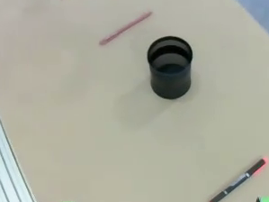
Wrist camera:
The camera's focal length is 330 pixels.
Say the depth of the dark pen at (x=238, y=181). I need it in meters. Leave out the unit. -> 0.552
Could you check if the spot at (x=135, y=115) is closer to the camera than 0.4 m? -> Nope
